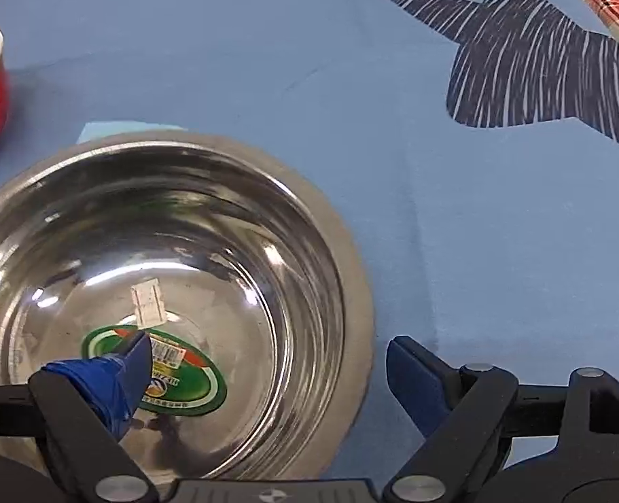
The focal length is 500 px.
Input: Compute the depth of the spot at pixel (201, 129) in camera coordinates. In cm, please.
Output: 24.8 cm
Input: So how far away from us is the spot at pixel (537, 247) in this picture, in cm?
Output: 20.6 cm
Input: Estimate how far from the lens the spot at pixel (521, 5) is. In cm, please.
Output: 33.9 cm
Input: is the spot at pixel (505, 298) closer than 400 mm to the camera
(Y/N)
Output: Y
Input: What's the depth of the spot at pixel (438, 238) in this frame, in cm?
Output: 20.8 cm
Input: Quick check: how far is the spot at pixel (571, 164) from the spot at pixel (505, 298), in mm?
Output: 95 mm
